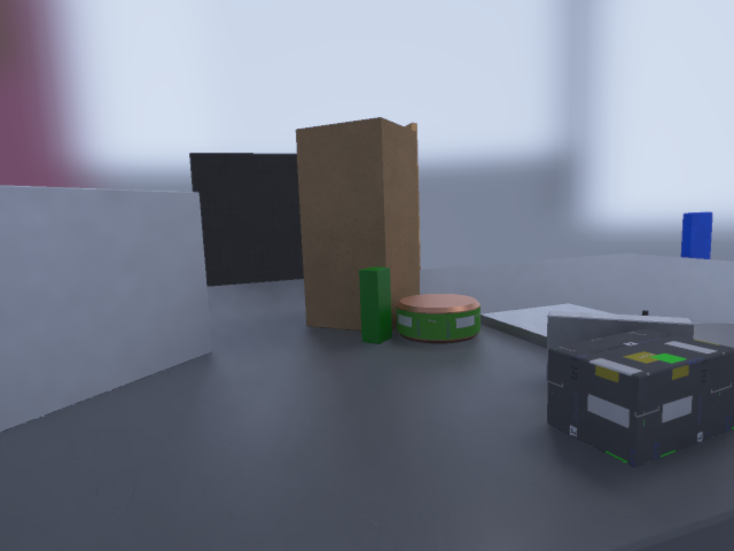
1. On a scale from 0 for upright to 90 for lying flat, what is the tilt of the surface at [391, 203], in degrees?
0°
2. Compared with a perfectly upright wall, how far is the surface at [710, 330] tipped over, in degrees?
34°
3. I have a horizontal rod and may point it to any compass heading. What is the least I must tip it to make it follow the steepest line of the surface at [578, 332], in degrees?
90°
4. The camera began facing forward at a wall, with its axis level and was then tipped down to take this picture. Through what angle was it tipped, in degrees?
7°
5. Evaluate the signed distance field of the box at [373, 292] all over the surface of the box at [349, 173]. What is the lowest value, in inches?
0.5 inches
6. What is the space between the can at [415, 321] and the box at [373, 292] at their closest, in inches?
0.3 inches
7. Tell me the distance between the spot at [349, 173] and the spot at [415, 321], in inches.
6.6 inches
